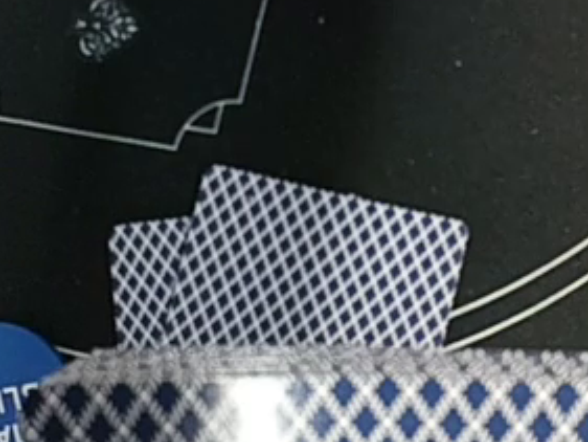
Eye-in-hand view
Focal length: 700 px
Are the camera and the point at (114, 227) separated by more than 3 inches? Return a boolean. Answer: true
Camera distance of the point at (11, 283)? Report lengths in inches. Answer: 7.0 inches
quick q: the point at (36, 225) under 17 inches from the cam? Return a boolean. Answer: true
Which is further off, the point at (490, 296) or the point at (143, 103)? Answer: the point at (143, 103)
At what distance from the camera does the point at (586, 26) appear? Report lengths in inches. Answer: 6.1 inches
